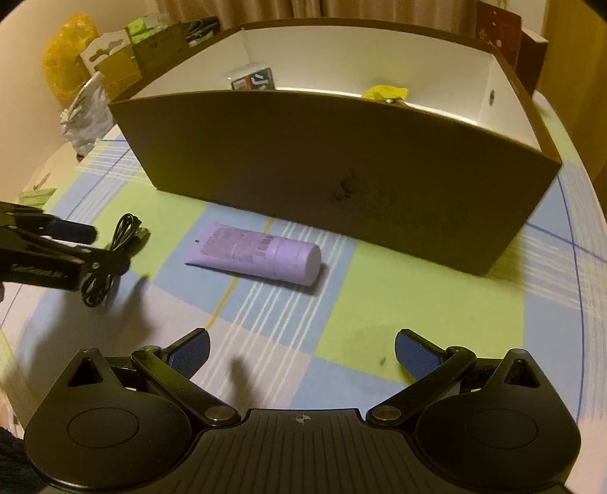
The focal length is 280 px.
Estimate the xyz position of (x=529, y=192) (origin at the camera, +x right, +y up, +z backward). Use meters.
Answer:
(0.121, 0.038, -0.110)

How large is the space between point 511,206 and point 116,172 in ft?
1.408

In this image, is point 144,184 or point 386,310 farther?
point 144,184

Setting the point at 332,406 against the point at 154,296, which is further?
the point at 154,296

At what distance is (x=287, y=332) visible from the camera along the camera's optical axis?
18.4 centimetres

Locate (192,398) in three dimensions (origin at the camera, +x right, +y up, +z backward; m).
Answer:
(-0.028, -0.034, -0.064)

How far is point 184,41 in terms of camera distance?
37.80 inches

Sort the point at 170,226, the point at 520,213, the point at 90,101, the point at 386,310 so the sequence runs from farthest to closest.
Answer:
1. the point at 90,101
2. the point at 170,226
3. the point at 386,310
4. the point at 520,213

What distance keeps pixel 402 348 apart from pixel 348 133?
4.41 inches

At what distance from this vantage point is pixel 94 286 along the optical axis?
0.656 ft

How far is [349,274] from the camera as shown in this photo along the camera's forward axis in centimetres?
20.2

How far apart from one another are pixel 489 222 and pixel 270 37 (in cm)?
35.7

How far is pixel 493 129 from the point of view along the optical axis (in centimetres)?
21.7

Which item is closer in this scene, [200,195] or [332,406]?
[332,406]

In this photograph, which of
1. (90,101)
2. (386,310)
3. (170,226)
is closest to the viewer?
(386,310)

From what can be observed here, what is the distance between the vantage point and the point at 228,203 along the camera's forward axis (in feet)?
0.814

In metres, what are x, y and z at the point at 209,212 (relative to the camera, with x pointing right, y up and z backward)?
(-0.084, 0.049, -0.251)

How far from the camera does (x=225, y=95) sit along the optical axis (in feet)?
0.468

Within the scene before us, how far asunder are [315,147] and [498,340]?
0.178 metres

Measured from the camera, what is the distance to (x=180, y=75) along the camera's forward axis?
0.805 ft

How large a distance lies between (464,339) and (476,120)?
11.38 inches

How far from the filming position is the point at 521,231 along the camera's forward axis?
20.2 cm

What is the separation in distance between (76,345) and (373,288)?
25.8 centimetres
